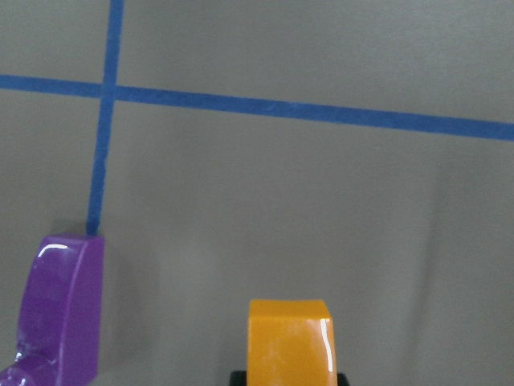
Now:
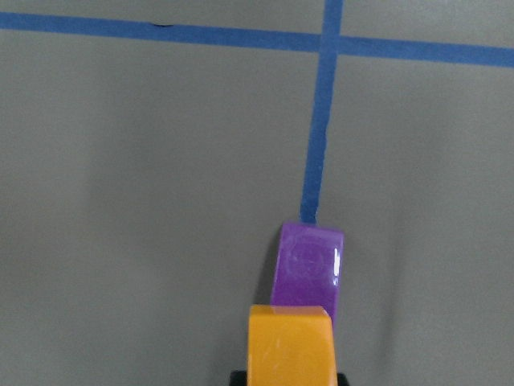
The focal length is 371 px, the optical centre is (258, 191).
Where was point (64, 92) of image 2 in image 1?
out of view
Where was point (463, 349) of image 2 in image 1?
hidden
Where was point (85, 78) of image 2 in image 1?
out of view
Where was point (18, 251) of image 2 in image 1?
out of view
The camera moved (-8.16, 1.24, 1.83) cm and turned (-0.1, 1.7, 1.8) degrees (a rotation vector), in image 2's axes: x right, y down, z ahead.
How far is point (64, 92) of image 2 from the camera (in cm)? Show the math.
Same point in image 1: out of view, so can't triangulate
Estimated depth: about 22.3 cm
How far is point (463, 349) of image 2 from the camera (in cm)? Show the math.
Same point in image 1: hidden, so can't triangulate
Estimated depth: about 19.9 cm
